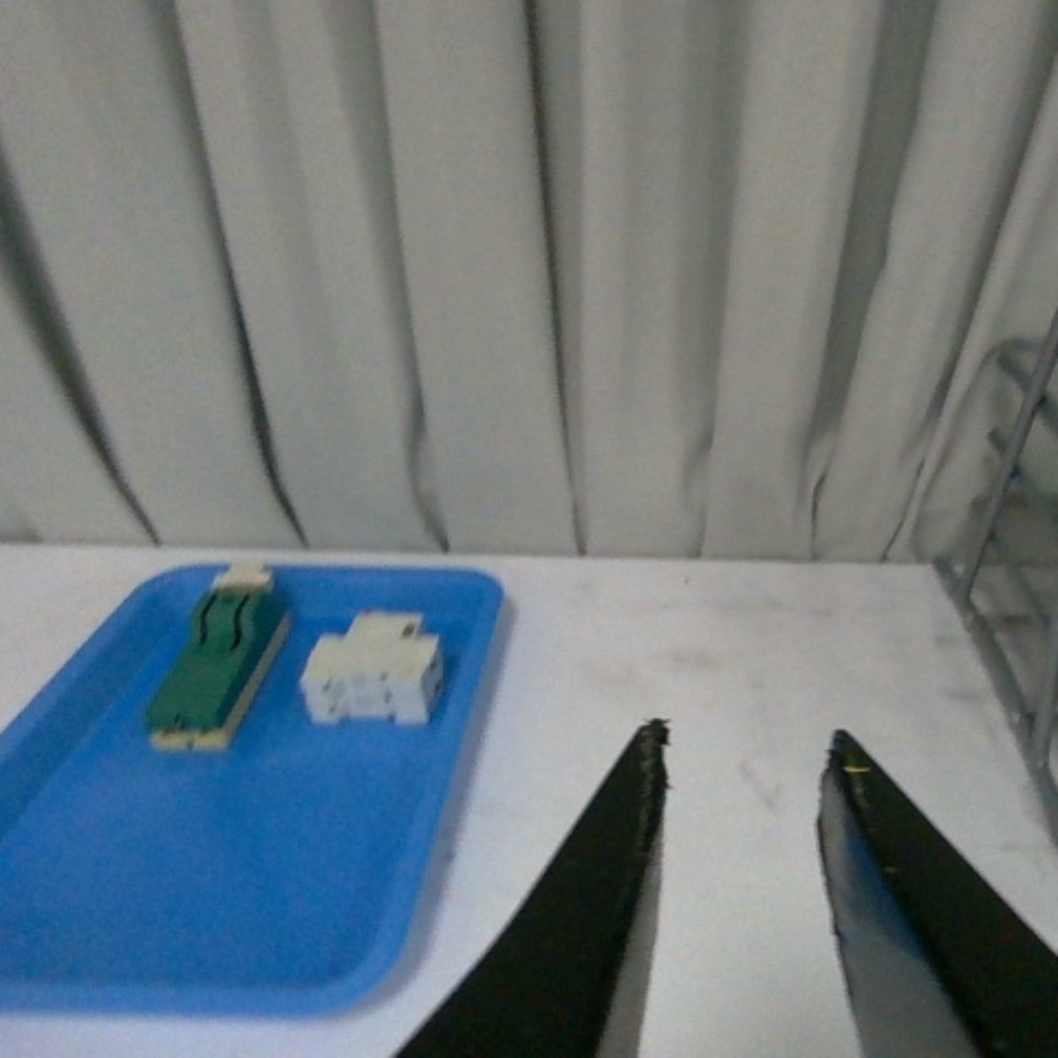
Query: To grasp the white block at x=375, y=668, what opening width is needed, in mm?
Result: Around 81 mm, I'd say.
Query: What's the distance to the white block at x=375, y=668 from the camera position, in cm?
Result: Around 53 cm.
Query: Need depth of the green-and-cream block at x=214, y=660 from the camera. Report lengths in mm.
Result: Its depth is about 545 mm.
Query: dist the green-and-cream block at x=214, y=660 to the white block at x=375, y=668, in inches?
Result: 4 in
